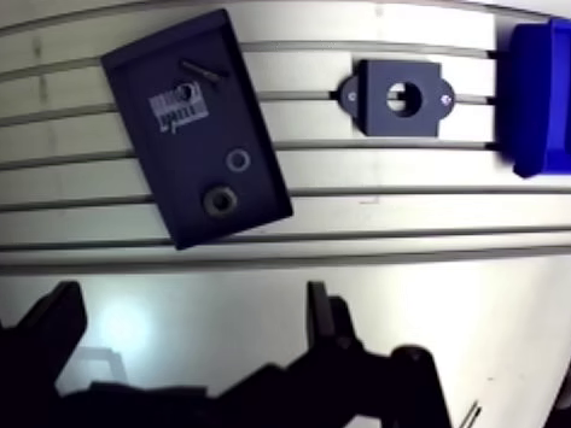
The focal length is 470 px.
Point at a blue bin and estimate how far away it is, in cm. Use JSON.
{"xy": [565, 63], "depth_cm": 41.7}
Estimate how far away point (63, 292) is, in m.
0.15
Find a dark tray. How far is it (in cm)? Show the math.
Location: (176, 75)
Edges: (136, 155), (260, 110)
Span in pixels = sqrt((260 - 136)^2 + (155 - 110)^2) = 132 px
Physical span: about 12.7 cm
Depth = focal length * physical span / span in pixels = 470 * 12.7 / 132 = 45.2 cm
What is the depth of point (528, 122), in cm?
41.0
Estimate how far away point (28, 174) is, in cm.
45.7
